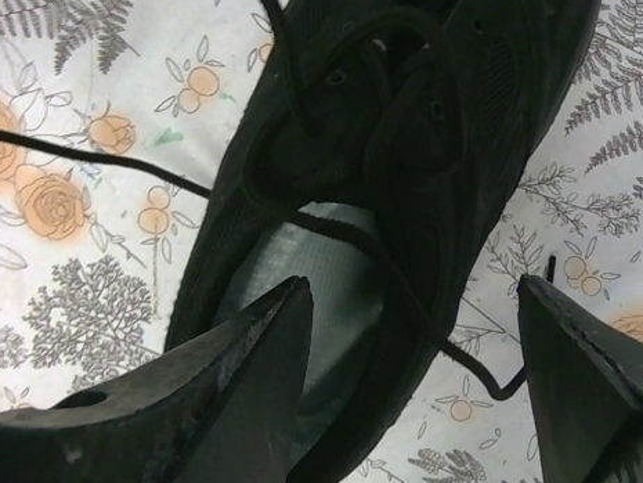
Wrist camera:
[request] please estimate depth for the spot at pixel 607,346
A rough figure will do.
[reply] Around 91 millimetres.
[request] In this picture, how far from the camera is the spot at pixel 297,43? A rough figure will do.
[reply] Close to 159 millimetres.
[request] Would you say the spot at pixel 527,366 is behind the spot at pixel 537,54, depth-wise, from the camera's view?
[reply] No
[request] Is the distance from the camera to the spot at pixel 4,403 smaller than the distance from the camera to the spot at pixel 379,49?
[reply] No
[request] How far into the scene is the spot at pixel 621,320, counting from the camera? A rough figure will do.
[reply] Maybe 235 millimetres.
